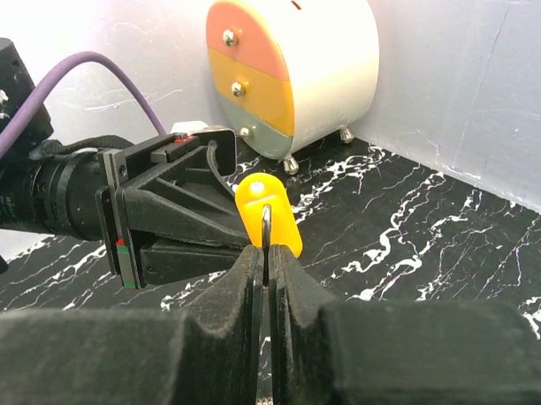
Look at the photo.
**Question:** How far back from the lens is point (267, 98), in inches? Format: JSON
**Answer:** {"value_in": 19.2}

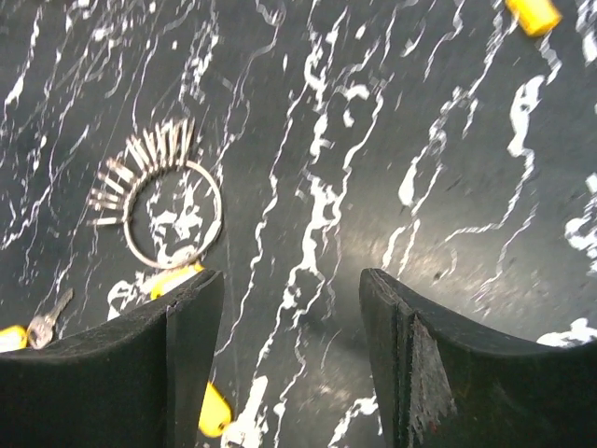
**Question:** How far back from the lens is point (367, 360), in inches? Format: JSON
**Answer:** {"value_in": 9.0}

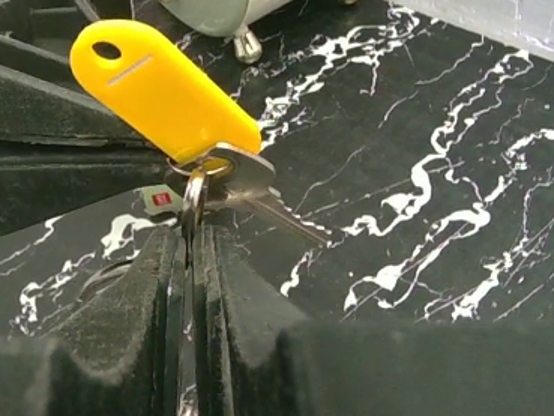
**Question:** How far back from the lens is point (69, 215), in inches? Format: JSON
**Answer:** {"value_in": 17.3}

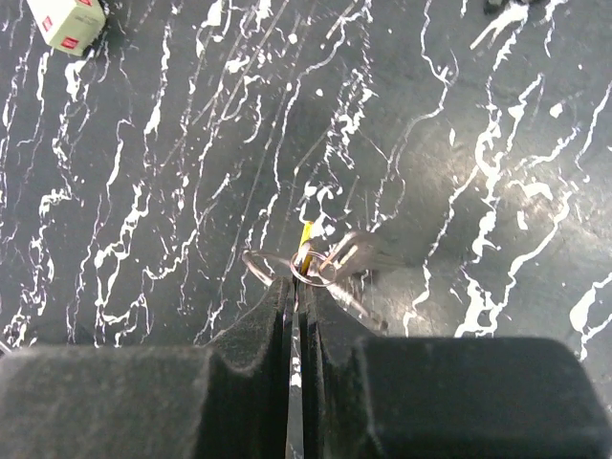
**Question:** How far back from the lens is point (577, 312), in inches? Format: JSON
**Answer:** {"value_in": 8.9}

